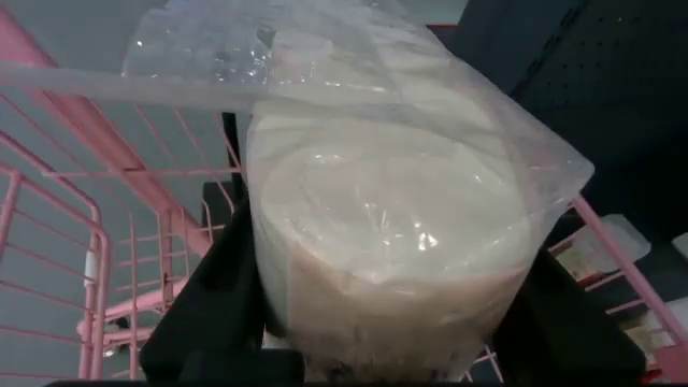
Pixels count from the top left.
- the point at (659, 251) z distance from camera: 57 cm
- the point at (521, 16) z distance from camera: 34 cm
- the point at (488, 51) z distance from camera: 38 cm
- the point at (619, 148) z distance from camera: 60 cm
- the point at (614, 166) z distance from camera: 63 cm
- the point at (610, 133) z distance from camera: 54 cm
